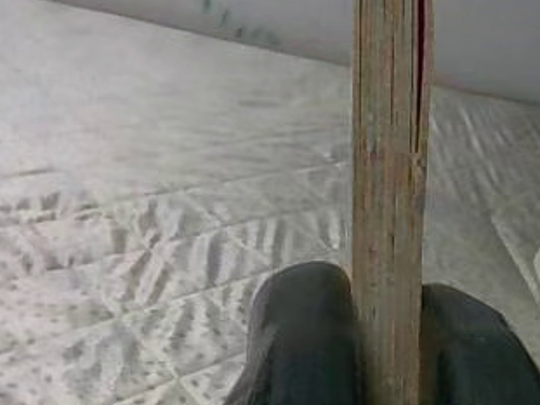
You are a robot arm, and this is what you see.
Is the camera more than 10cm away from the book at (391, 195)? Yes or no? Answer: No.
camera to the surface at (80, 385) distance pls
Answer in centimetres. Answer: 58.4cm.
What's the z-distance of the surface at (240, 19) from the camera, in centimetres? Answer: 142.1cm.
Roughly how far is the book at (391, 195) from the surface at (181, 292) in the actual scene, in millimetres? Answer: 645mm.
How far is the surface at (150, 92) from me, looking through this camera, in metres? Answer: 1.122m.
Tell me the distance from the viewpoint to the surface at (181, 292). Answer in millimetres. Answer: 712mm.
